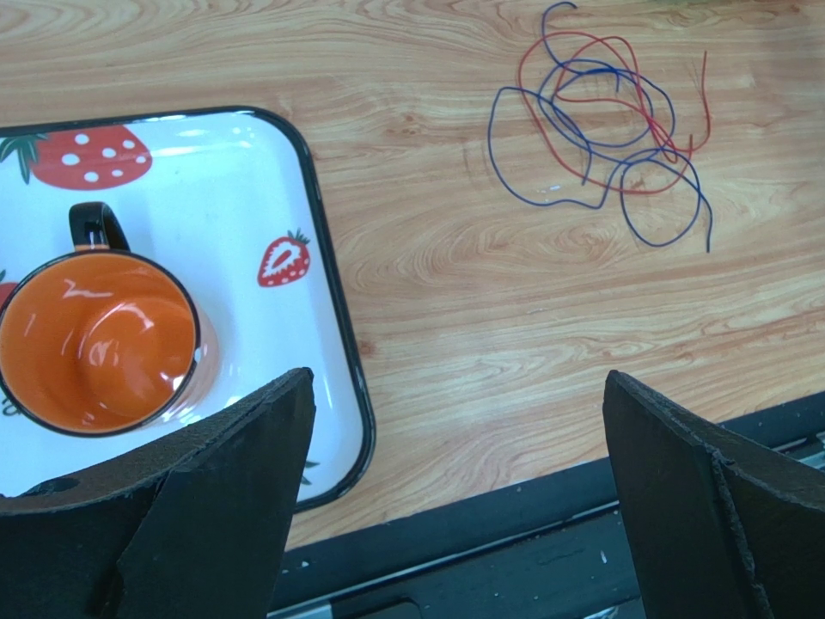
Imagine wiping the image blank with a sideways stroke beginning at the right border. Does the tray near x=233, y=168 vanish ahead of the centre point?
no
Sliding the orange mug straight sideways out of the frame, which way is the shorter trip, right or left?
left
